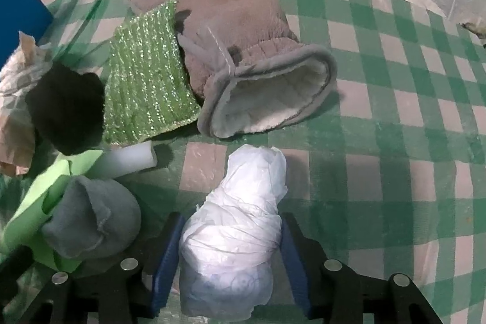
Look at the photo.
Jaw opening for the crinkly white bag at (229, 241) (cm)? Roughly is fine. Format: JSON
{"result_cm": 4}
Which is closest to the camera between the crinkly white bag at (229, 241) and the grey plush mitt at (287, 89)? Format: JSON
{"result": "crinkly white bag"}
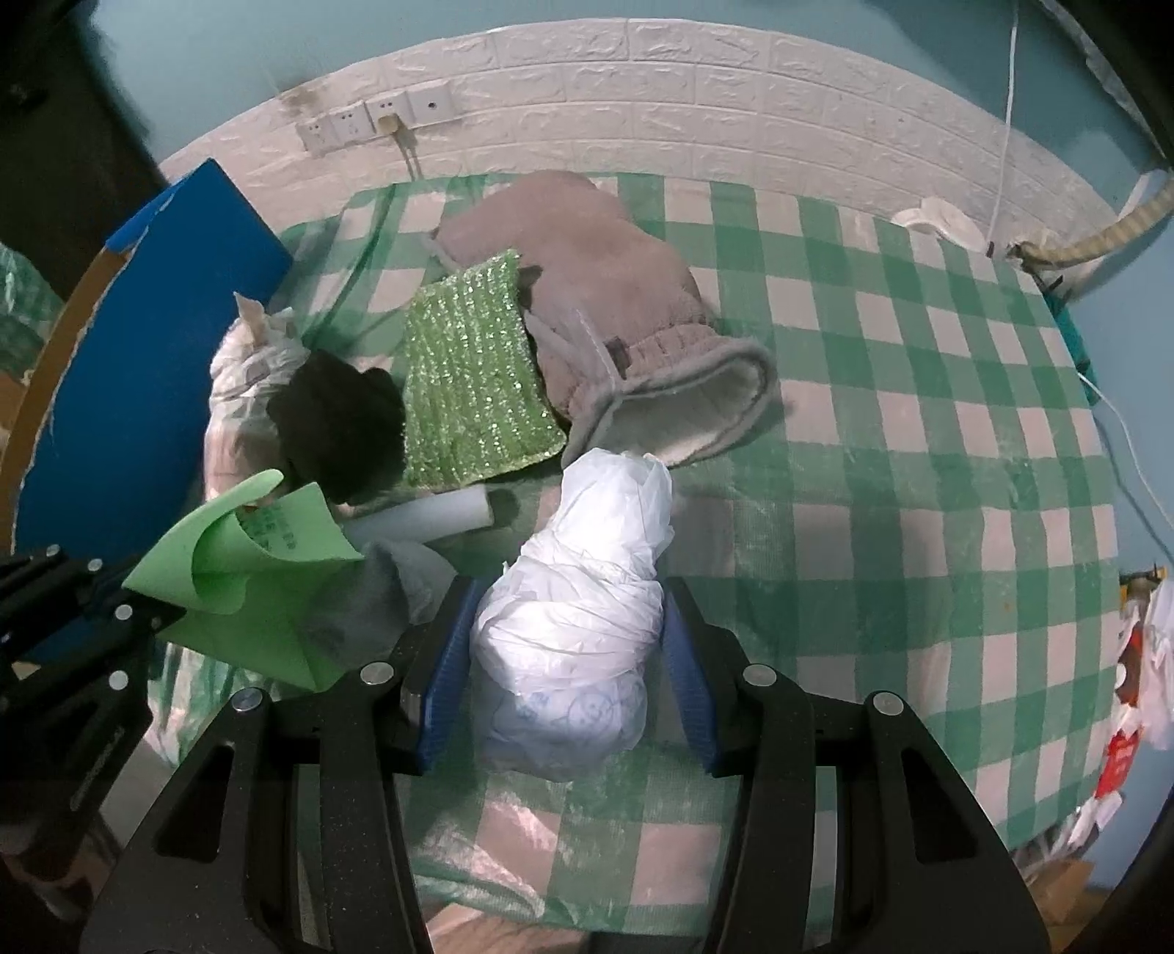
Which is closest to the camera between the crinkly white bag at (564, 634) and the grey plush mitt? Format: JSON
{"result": "crinkly white bag"}
